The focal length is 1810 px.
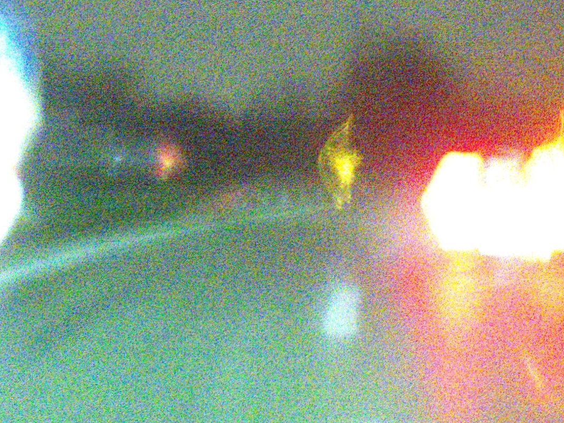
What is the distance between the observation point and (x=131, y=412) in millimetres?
11003

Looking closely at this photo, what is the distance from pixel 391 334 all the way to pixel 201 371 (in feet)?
10.7

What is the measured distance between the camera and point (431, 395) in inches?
482

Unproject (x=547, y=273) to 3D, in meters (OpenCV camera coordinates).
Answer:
(3.55, 0.83, 24.42)

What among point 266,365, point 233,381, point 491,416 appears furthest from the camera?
point 266,365

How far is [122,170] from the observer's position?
25.5 m

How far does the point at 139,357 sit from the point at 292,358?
120 cm

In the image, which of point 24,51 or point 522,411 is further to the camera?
point 24,51

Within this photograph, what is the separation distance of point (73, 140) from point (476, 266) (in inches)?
282

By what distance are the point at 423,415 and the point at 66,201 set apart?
14716 mm

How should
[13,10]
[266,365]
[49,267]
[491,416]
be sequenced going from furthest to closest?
[13,10] > [49,267] > [266,365] > [491,416]

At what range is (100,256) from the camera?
25479mm

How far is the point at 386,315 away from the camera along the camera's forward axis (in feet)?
60.5

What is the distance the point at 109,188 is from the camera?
25.5 meters

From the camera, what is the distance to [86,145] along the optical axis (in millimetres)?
25362

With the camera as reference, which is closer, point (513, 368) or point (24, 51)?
point (513, 368)

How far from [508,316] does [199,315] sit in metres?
3.50

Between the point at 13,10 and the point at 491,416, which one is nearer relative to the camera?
the point at 491,416

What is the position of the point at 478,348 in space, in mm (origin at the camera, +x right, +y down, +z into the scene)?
(1680, 1160, 15570)

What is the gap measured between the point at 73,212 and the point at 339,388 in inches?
535

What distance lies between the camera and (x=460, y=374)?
541 inches

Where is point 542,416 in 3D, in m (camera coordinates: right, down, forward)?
(1.62, 1.27, 11.35)

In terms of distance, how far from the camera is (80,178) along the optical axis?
25.4m
